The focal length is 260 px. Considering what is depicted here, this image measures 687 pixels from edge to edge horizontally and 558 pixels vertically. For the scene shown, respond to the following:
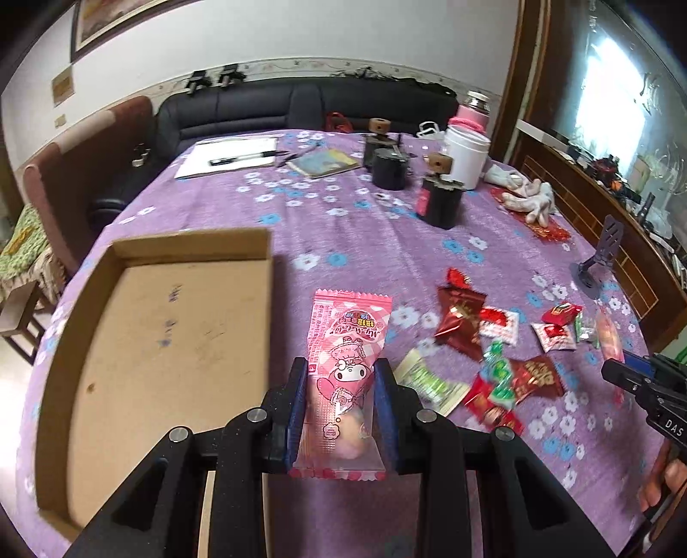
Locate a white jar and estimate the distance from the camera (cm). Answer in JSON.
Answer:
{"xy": [466, 156], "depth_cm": 37.1}

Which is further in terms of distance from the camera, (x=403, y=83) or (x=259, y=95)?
(x=403, y=83)

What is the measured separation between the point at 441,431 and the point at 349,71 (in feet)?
5.612

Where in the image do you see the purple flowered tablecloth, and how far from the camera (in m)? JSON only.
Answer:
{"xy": [344, 214], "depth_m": 0.323}

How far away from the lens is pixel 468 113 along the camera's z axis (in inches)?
15.49

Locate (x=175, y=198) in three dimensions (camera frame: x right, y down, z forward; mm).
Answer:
(-258, -154, 335)

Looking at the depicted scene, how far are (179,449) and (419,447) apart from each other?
0.233 feet

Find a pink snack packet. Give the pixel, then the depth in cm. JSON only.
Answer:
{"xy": [348, 344], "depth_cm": 11.9}

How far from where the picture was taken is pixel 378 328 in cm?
12.6

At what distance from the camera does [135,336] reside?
7.36 inches

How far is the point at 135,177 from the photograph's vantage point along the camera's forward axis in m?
0.912

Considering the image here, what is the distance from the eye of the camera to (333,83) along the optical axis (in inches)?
42.27

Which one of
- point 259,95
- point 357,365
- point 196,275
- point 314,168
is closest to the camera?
point 357,365

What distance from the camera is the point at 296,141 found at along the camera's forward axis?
1.648ft

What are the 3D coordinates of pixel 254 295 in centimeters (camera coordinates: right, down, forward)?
(-7.7, -0.1, 23.1)

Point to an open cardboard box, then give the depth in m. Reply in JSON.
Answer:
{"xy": [172, 326], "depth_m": 0.199}

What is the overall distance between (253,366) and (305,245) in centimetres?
14.4

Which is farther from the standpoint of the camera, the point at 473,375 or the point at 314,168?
the point at 314,168

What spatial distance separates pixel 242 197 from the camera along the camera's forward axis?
34.2cm

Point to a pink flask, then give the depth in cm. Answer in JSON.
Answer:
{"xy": [475, 109], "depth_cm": 38.2}

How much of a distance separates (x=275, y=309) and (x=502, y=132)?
1.749 metres

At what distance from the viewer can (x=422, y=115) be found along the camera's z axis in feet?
3.876
